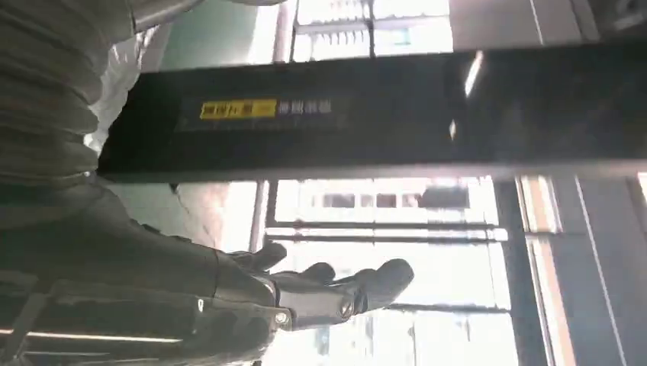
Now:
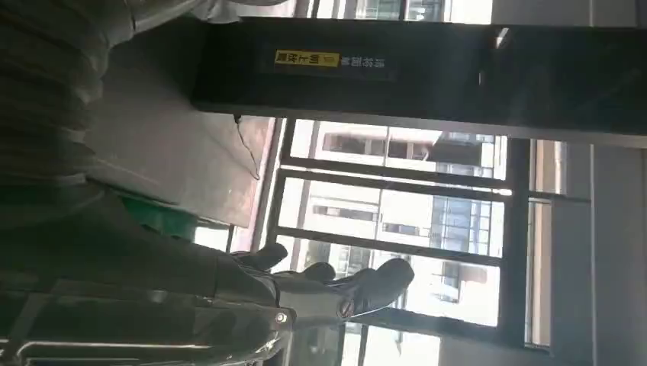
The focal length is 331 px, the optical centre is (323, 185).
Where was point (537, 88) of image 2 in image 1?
[522, 117]
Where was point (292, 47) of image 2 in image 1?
[220, 98]
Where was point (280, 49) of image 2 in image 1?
[206, 102]
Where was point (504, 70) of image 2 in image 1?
[477, 100]
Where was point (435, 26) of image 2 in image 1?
[389, 58]
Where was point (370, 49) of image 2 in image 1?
[313, 91]
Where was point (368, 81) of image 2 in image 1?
[313, 128]
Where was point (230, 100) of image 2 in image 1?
[147, 167]
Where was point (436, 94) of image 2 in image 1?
[398, 137]
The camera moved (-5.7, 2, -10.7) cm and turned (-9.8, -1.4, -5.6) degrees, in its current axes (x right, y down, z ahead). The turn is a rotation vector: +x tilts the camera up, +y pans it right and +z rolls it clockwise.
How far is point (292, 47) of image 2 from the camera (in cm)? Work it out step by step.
Match in image 1: (220, 98)
Lens distortion: small
With the camera's turn undone = (220, 98) rotated by (9.8, 1.4, 5.6) degrees = (235, 25)
Parallax in x = 235 − 292 = -57 px
Pixels from centre = 235 − 323 = -88 px
Depth = (focal length × move right − pixels from centre × move ahead) ÷ parallax = (331 × (-5.7) − (-88) × (-10.7)) ÷ (-57) = (-1886.7 − 941.6) ÷ (-57) = -2828.3 ÷ (-57) = 49.6 cm
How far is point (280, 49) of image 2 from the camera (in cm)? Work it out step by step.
Match in image 1: (206, 102)
Lens distortion: small
With the camera's turn undone = (206, 102) rotated by (9.8, 1.4, 5.6) degrees = (220, 28)
Parallax in x = 220 − 280 = -60 px
Pixels from centre = 220 − 323 = -103 px
Depth = (focal length × move right − pixels from centre × move ahead) ÷ parallax = (331 × (-5.7) − (-103) × (-10.7)) ÷ (-60) = (-1886.7 − 1102.1) ÷ (-60) = -2988.8 ÷ (-60) = 49.8 cm
